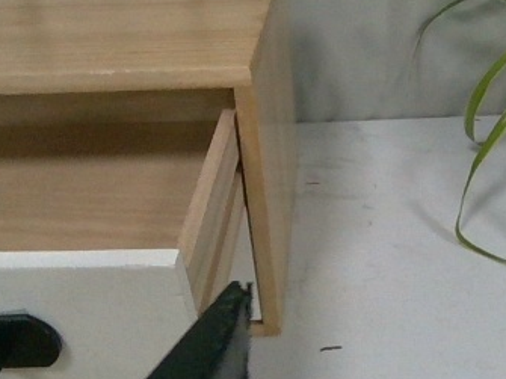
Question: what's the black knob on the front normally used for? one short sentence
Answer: it's used for pulling something open or pushing it shut.

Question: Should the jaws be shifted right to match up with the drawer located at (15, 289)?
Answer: no

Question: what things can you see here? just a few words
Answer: wooden cabinet, open drawer, black handle, green leaves, dark gripper tip

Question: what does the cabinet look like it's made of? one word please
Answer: wood

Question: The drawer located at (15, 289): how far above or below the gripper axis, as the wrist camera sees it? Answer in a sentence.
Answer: Looking through the wrist camera, the vertical separation between the gripper's forward line and the drawer located at (15, 289) is 8.6cm down.

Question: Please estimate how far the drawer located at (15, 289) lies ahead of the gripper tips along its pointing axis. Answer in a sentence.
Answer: For the fingertips to be even with the drawer located at (15, 289), the arm must advance 9.1cm.

